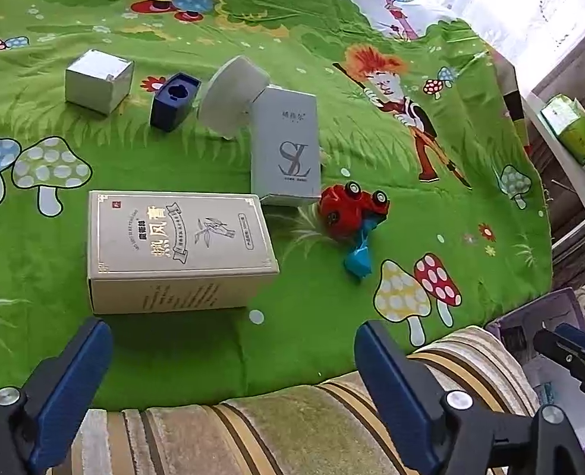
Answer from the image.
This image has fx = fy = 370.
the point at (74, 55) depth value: 27.8 cm
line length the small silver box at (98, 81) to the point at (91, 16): 18.6 cm
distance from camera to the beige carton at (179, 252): 17.0 cm
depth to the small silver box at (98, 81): 23.1 cm
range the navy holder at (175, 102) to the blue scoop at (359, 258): 18.6 cm
